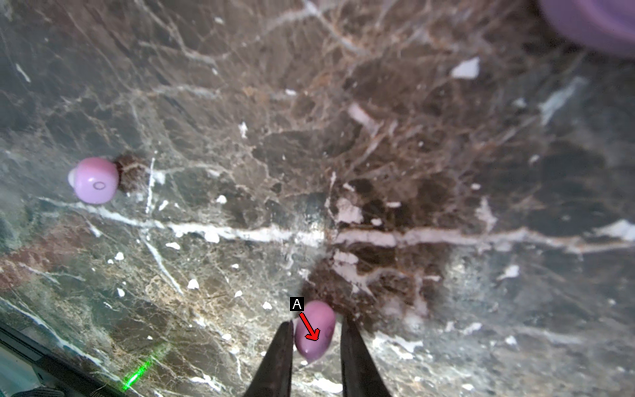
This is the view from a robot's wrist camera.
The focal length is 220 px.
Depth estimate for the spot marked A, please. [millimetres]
86
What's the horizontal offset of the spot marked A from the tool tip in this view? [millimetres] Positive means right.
+1
